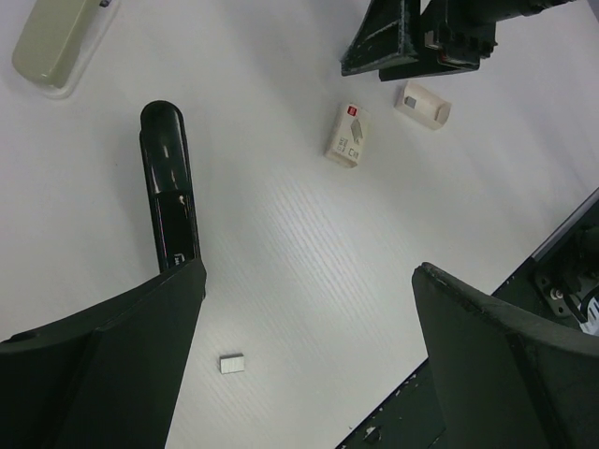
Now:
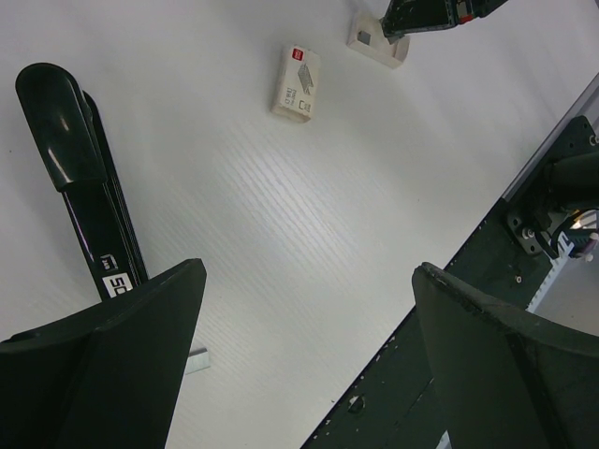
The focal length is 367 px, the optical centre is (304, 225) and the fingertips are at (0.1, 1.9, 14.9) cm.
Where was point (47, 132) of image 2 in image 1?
[152, 151]
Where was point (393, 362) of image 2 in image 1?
[412, 400]
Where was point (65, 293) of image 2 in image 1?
[134, 283]
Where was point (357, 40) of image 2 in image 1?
[403, 104]
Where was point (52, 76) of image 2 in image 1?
[167, 111]
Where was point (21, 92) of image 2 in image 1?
[143, 120]
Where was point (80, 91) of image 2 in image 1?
[183, 124]
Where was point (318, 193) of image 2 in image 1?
[357, 230]
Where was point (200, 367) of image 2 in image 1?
[235, 370]
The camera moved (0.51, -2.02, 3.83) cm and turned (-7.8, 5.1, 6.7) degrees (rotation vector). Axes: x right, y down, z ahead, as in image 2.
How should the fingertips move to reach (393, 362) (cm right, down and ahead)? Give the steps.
Same point in image 1: (412, 400)
Lens distortion: small
Corrected for the turn = (412, 400) rotated by (7.8, -5.1, -6.7) degrees = (388, 328)
Shift in y = 328 − 362 = -34 px
Pixels from centre = 328 − 225 = 103 px
Depth = (focal length × move down − pixels from centre × move ahead) ÷ shift = (367 × (-2.02) − 103 × 3.83) ÷ (-34) = (-741.34 − 394.49) ÷ (-34) = -1135.83 ÷ (-34) = 33.4 cm
Right of the camera = (x − centre x) × depth ÷ focal length = (393 − 304) × 33.4 ÷ 367 = 8.1 cm
Down from the camera = (y − centre y) × depth ÷ focal length = (362 − 225) × 33.4 ÷ 367 = 12.5 cm
Offset = (right, down, depth) − fingertips = (8.1, 12.5, 33.4) − (0.1, 1.9, 14.9) = (8.0, 10.6, 18.5) cm
Between the fingers? no
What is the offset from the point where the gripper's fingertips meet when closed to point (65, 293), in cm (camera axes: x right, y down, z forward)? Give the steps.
Same point in image 1: (134, 283)
Lens distortion: small, but there's too little parallax to triangulate reliably
Estimated depth ≈ 23.9 cm
Right of the camera ≈ -15.8 cm
Down from the camera ≈ 4.5 cm
Offset = (right, down, depth) − fingertips = (-15.8, 4.5, 23.9) − (0.1, 1.9, 14.9) = (-15.9, 2.6, 9.0) cm
Between the fingers? no
